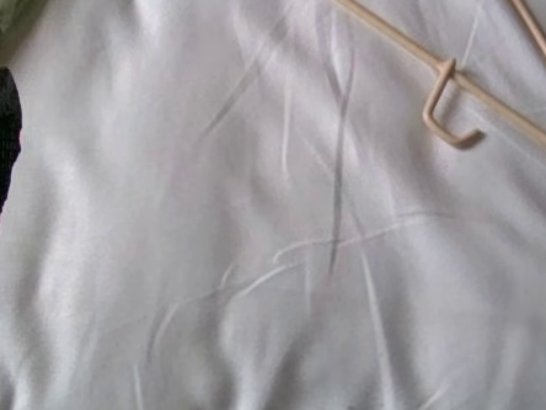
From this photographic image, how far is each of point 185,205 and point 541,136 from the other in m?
0.14

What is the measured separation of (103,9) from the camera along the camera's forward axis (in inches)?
12.90

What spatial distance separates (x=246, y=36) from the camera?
1.058 feet

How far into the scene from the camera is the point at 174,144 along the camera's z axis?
29.9 centimetres

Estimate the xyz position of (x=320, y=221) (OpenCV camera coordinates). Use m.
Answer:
(0.017, 0.005, 0.289)

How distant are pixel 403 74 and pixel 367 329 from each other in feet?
0.34

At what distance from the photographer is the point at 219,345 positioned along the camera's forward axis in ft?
0.89

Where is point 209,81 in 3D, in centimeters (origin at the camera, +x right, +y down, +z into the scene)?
(-2.5, -4.9, 31.2)

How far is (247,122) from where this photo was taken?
0.998 feet

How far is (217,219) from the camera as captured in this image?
0.29 m

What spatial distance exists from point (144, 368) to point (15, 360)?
1.68 inches

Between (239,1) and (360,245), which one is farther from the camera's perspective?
(239,1)

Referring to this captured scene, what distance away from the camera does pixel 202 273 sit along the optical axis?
0.28m

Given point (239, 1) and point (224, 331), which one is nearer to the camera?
point (224, 331)

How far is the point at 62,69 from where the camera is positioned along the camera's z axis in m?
0.31

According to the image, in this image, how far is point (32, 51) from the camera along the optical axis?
12.36 inches

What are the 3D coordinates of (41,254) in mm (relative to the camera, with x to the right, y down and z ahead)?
(-80, 17, 279)

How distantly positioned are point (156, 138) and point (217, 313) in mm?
71

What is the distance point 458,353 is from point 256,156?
99 mm
